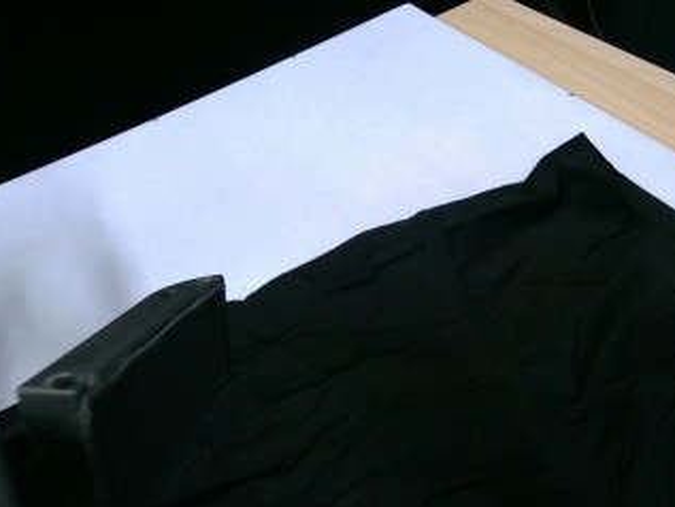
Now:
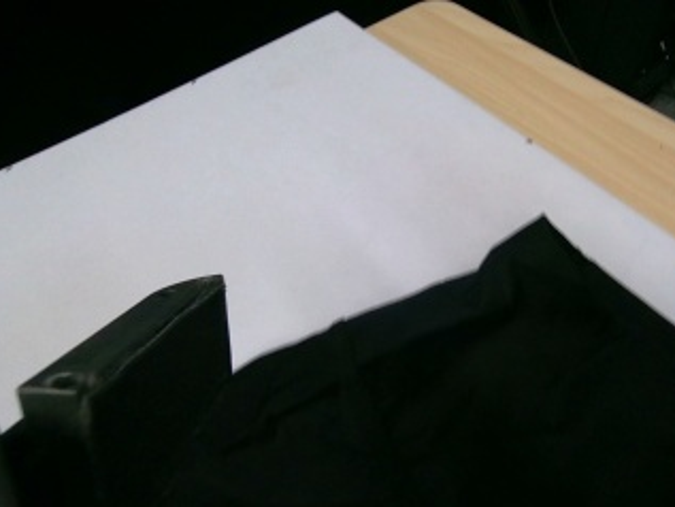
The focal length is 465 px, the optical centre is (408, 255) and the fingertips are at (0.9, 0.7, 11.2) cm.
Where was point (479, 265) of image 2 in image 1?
[530, 173]
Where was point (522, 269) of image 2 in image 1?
[566, 170]
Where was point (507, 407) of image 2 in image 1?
[553, 267]
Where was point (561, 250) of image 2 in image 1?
[596, 155]
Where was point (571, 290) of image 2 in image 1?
[605, 186]
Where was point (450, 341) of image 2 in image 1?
[508, 221]
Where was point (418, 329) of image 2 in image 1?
[483, 209]
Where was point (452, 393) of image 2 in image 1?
[510, 257]
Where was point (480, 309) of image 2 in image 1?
[532, 197]
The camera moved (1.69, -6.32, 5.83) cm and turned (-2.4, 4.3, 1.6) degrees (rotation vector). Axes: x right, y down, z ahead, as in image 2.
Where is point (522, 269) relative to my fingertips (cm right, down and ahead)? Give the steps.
Same point in image 1: (566, 170)
Lens distortion: small
Without the rotation = (566, 170) rotated by (2.4, -4.3, -1.6) degrees = (527, 148)
Disparity in y = 148 - 269 = -121 px
Pixels from centre = 148 - 255 = -107 px
Depth = (focal length · move down - pixels from centre · move ahead) / disparity = (465 · (-6.32) - (-107) · 5.83) / (-121) = (-2938.8 - (-623.81)) / (-121) = -2314.99 / (-121) = 19.1 cm
Right of the camera = (x - centre x) · depth / focal length = (522 - 408) · 19.1 / 465 = 4.7 cm
Down from the camera = (y - centre y) · depth / focal length = (269 - 255) · 19.1 / 465 = 0.6 cm
Offset = (right, down, depth) - fingertips = (4.7, 0.6, 19.1) - (0.9, 0.7, 11.2) = (3.8, -0.1, 7.9) cm
Between the fingers? no
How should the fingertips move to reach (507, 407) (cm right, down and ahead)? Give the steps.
Same point in image 1: (553, 267)
Lens distortion: small
Without the rotation = (553, 267) rotated by (2.4, -4.3, -1.6) degrees = (516, 244)
Disparity in y = 244 - 407 = -163 px
Pixels from centre = 244 - 255 = -11 px
Depth = (focal length · move down - pixels from centre · move ahead) / disparity = (465 · (-6.32) - (-11) · 5.83) / (-163) = (-2938.8 - (-64.13)) / (-163) = -2874.67 / (-163) = 17.6 cm
Right of the camera = (x - centre x) · depth / focal length = (507 - 408) · 17.6 / 465 = 3.7 cm
Down from the camera = (y - centre y) · depth / focal length = (407 - 255) · 17.6 / 465 = 5.8 cm
Offset = (right, down, depth) - fingertips = (3.7, 5.8, 17.6) - (0.9, 0.7, 11.2) = (2.8, 5.1, 6.4) cm
Between the fingers? no
